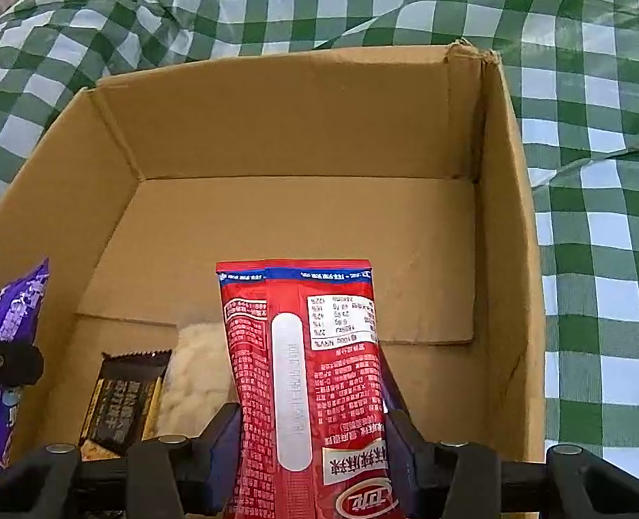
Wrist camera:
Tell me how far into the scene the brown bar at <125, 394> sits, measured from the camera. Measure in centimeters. 25.8 centimetres.
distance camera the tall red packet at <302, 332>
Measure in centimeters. 15.5 centimetres.
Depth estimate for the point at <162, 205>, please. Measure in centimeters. 36.9 centimetres.
